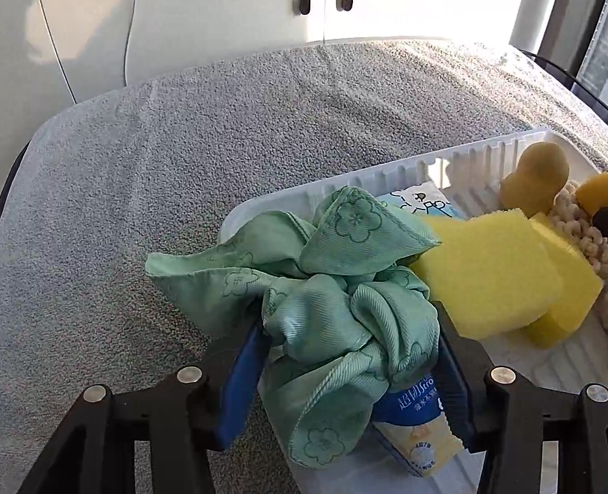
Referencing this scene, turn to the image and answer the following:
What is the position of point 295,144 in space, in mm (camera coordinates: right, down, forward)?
(-7, -77, 248)

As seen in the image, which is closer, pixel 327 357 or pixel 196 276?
pixel 327 357

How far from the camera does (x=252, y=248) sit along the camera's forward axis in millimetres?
134

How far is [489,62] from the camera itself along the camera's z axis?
1.107ft

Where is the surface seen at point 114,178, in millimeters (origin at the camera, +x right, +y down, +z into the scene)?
(-154, -52, 237)

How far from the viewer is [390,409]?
0.389 ft

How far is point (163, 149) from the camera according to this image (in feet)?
0.827

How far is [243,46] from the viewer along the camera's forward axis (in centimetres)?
40.2

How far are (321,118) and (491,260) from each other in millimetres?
192

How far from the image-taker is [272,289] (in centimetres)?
11.1

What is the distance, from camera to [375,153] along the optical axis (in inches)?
9.41

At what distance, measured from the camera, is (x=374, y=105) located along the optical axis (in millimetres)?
270

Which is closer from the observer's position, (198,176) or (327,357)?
(327,357)

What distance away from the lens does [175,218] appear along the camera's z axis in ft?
0.694

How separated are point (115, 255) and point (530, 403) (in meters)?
0.224

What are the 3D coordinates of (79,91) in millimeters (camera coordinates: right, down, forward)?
(-332, -212, 368)

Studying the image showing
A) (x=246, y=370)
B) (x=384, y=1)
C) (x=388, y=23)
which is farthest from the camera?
(x=388, y=23)

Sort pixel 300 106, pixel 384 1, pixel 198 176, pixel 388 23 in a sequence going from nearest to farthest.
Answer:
pixel 198 176, pixel 300 106, pixel 384 1, pixel 388 23

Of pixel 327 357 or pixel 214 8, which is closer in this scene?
pixel 327 357

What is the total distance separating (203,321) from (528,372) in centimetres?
16.4

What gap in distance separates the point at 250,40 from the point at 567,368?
0.492 metres

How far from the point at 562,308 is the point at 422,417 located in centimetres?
9.6

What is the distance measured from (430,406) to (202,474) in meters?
0.097
